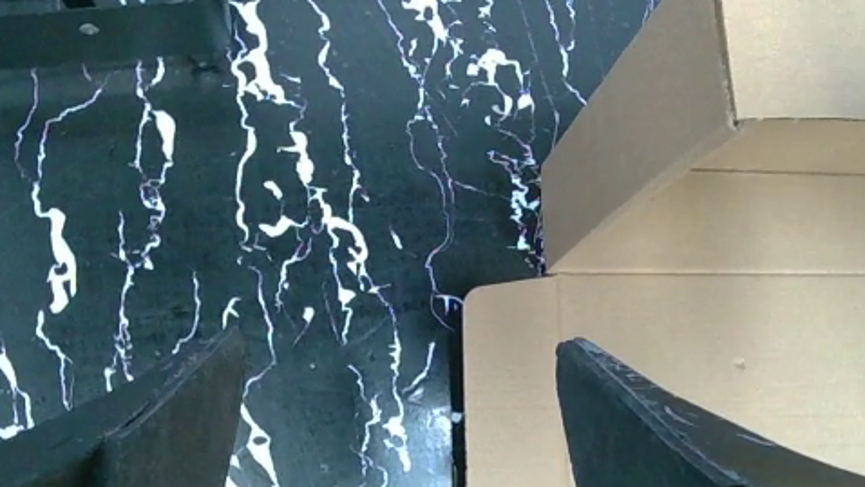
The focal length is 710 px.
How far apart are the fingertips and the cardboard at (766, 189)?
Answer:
325 millimetres
